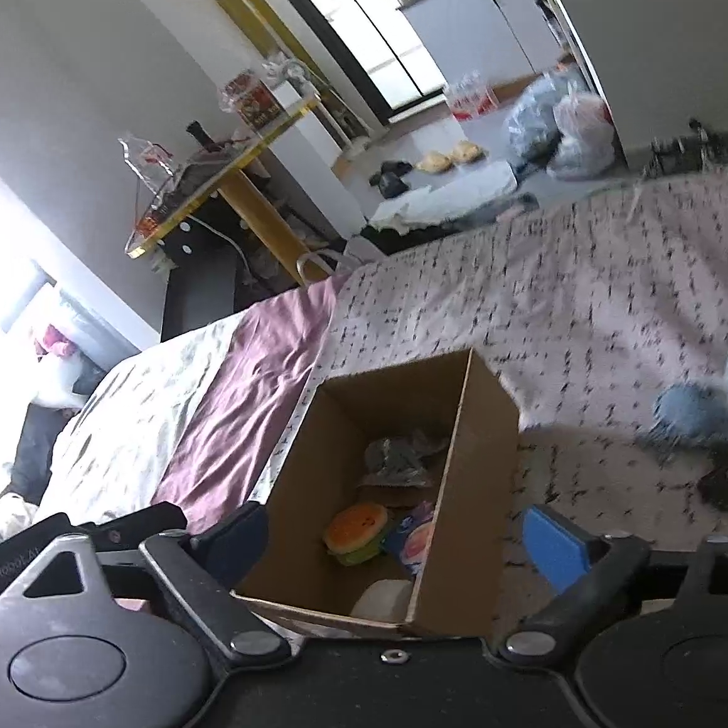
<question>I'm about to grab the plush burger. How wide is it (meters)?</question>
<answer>0.056 meters</answer>
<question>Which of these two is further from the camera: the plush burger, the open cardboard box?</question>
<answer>the plush burger</answer>
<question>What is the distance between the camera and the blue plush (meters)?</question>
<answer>0.278 meters</answer>
